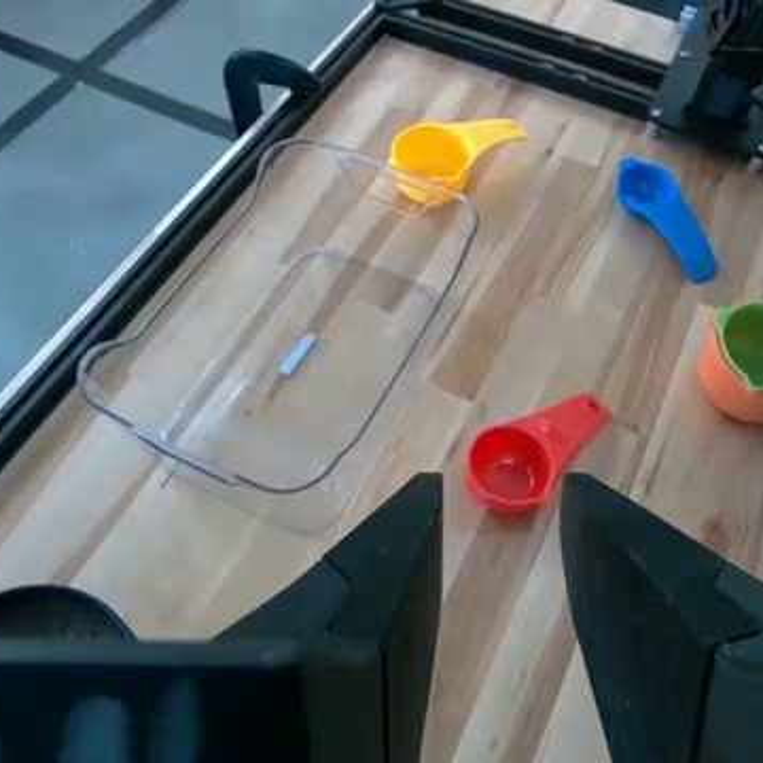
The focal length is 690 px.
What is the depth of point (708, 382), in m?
0.53
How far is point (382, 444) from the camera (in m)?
0.51
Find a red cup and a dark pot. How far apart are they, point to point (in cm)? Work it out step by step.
Red cup: at (520, 454), depth ≈ 49.2 cm
Dark pot: at (34, 611), depth ≈ 34.8 cm
Gap across the image ≈ 27.2 cm
Depth gap = 49.2 - 34.8 = 14.4 cm
Distance = √(gap across the image² + depth gap²) = √(27.2² + 14.4²) = 30.8 cm
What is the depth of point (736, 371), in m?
0.49
